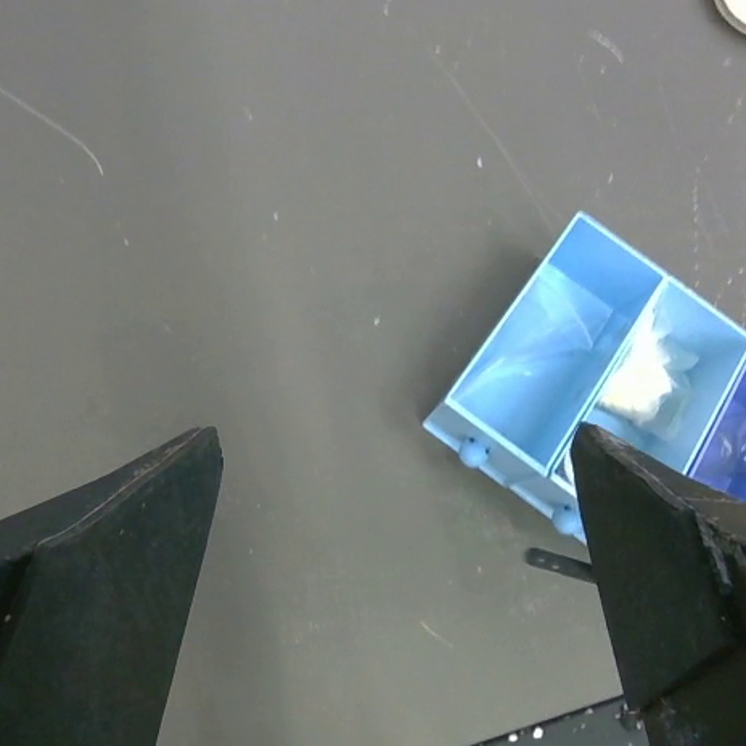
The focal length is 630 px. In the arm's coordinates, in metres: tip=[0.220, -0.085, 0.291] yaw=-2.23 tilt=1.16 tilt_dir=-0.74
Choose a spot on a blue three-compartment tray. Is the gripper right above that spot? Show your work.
Blue three-compartment tray: pixel (532, 383)
Spot straight below the gripper: (319, 506)
Offset right in the image ≈ 0.151 m
Offset up in the image ≈ 0.088 m
Image right, in the arm's axes = (cos(yaw), sin(yaw)) = (cos(-2.23), sin(-2.23)) = (-0.612, -0.790)
Image up, in the arm's axes = (-sin(yaw), cos(yaw)) = (0.790, -0.612)
Move = offset right * image right + offset up * image up = 0.151 * (-0.612, -0.790) + 0.088 * (0.790, -0.612) = (-0.023, -0.173) m
Goal = tip + move = (0.220, -0.085) + (-0.023, -0.173) = (0.197, -0.258) m
Length of the move = sqrt((-0.023)^2 + (-0.173)^2) = 0.175 m
Lined up (within 0.02 m)? 0.175 >= 0.02, so no
